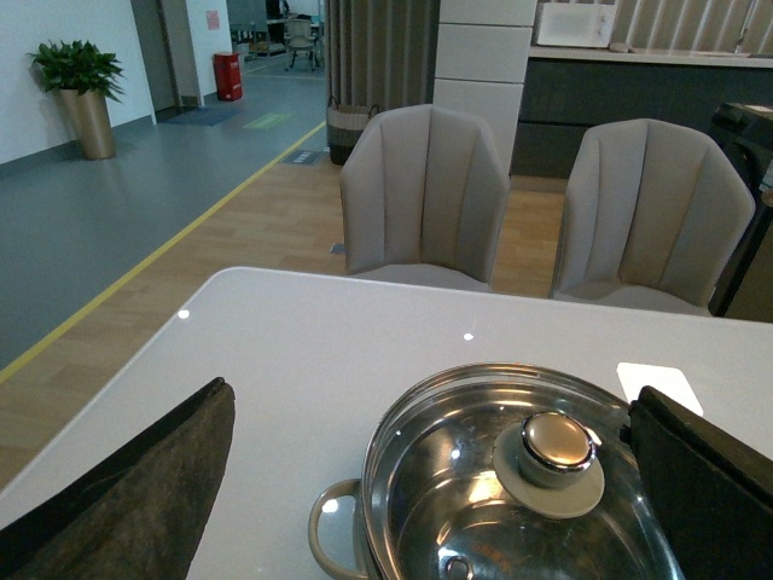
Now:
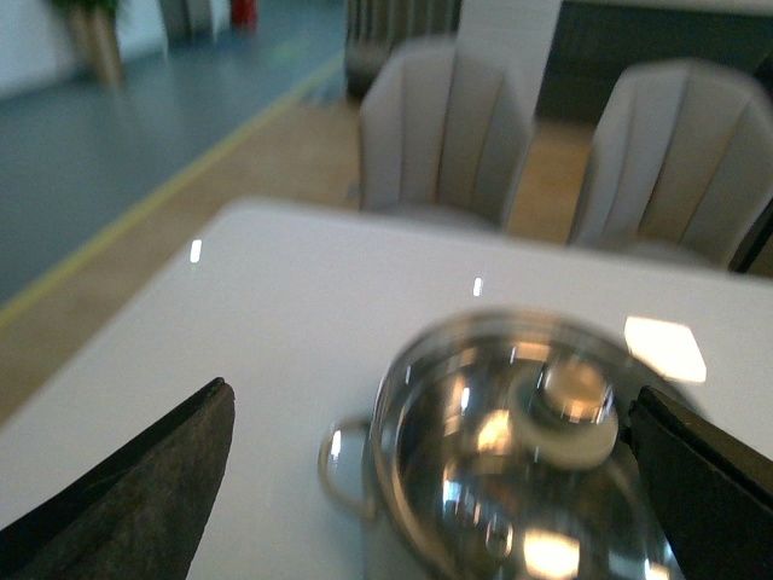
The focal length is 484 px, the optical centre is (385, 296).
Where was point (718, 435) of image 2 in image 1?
on the gripper
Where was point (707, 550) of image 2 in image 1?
on the gripper
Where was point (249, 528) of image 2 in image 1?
out of view
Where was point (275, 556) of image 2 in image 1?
out of view
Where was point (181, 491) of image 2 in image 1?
on the gripper
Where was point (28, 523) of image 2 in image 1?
on the gripper
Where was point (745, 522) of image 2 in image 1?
on the gripper
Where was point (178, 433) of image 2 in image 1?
on the gripper
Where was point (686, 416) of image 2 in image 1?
on the gripper
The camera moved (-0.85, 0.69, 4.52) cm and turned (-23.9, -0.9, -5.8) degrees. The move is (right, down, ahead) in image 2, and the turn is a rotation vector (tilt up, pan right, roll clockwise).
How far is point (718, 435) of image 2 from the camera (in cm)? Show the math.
Same point in image 1: it moves with the camera, so can't triangulate
Depth by eye ~ 8.3 cm
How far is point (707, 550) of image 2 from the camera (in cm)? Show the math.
Same point in image 1: it moves with the camera, so can't triangulate
Depth by eye ~ 8.0 cm
